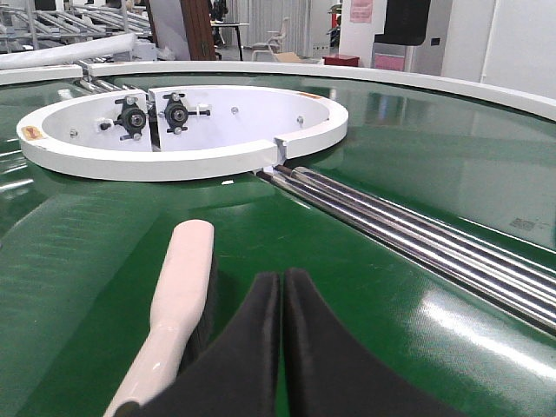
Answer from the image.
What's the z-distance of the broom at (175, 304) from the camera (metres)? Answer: 0.285 metres.
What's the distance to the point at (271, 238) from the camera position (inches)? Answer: 19.4 inches.
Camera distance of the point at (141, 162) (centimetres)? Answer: 61.3 centimetres.
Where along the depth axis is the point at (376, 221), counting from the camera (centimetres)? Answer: 53.7 centimetres.
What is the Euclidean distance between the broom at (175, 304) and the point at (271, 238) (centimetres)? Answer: 21.7 centimetres.
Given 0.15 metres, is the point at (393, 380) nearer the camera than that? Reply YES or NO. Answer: YES.
